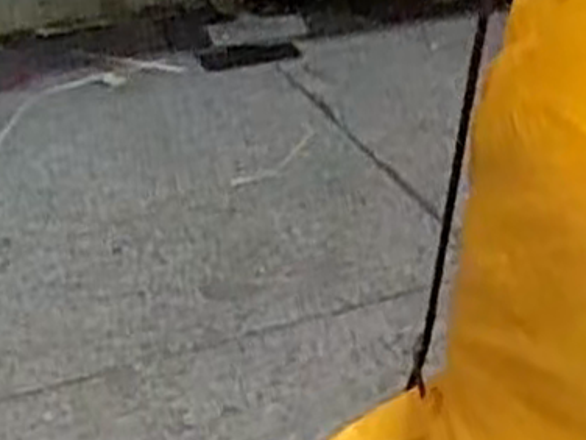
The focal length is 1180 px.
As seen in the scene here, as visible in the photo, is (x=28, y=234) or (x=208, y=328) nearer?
(x=208, y=328)

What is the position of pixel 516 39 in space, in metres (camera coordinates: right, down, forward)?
(0.219, -0.177, 1.169)

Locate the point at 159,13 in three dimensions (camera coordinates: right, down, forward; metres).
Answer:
(-0.320, -0.494, 2.815)

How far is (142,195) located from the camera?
2.065 metres

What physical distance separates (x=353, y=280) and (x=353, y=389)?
0.819 ft

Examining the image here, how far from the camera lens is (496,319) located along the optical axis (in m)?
1.189

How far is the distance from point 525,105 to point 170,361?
77.6cm

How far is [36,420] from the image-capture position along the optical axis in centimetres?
160.4

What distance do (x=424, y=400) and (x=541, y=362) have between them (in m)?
0.295

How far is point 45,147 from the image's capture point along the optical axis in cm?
217.3

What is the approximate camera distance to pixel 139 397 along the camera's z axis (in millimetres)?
1663

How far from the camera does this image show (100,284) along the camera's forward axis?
73.59 inches

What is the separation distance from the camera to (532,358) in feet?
3.799

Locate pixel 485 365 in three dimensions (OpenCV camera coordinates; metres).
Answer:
(0.193, 0.147, 1.195)

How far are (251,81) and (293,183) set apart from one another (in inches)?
23.81

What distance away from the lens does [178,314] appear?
181.3 cm

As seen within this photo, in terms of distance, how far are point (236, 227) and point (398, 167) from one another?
40.7 centimetres

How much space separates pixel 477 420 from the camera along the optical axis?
1.194 meters

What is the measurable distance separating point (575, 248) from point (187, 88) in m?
1.522
